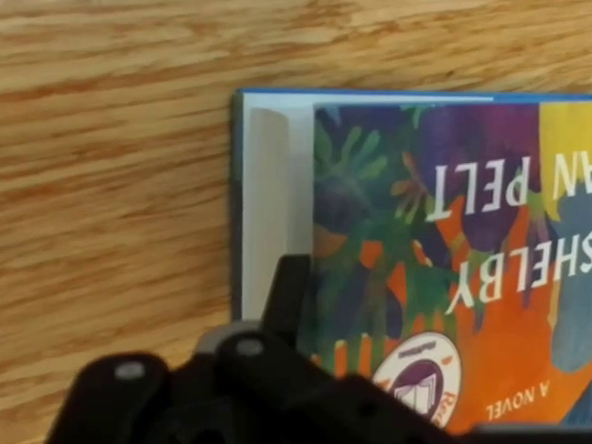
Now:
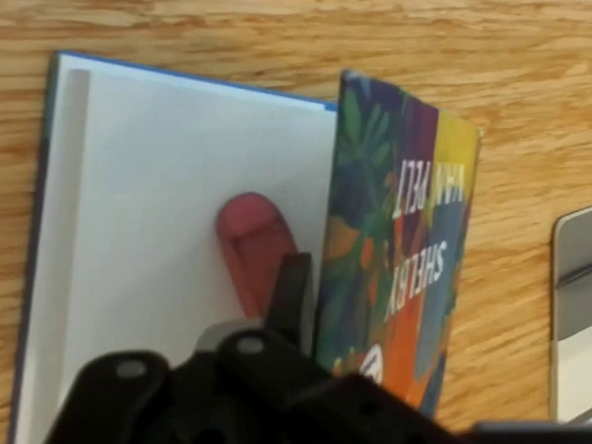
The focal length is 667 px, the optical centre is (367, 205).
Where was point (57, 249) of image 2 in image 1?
hidden
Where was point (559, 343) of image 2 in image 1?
out of view
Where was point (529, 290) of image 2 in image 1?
out of view
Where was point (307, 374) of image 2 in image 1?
on the gripper
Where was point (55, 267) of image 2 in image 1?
hidden
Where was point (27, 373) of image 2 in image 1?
hidden
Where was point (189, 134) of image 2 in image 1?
hidden
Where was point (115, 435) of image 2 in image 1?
on the gripper
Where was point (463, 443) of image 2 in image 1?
on the gripper
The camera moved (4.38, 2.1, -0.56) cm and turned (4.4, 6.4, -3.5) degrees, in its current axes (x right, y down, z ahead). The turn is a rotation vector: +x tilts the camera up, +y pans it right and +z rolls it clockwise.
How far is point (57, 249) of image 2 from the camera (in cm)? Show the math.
Same point in image 1: hidden, so can't triangulate
Estimated depth ~ 20.7 cm
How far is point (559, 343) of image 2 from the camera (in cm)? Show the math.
Same point in image 1: out of view, so can't triangulate
Estimated depth ~ 37.3 cm
